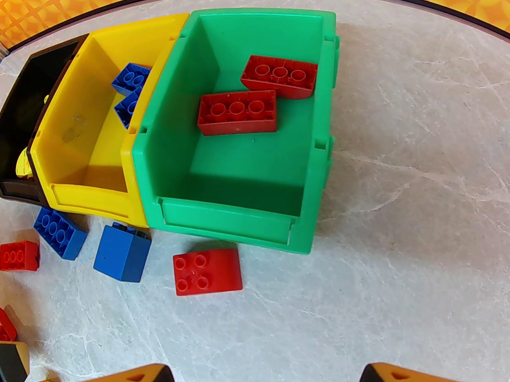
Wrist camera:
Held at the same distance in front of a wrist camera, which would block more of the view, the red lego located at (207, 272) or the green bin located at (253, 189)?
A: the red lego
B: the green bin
B: the green bin
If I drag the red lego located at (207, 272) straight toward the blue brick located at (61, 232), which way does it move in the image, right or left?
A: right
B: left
B: left
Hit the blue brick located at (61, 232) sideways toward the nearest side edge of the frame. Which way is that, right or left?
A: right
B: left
B: left
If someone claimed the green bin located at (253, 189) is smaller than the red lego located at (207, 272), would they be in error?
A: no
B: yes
B: yes
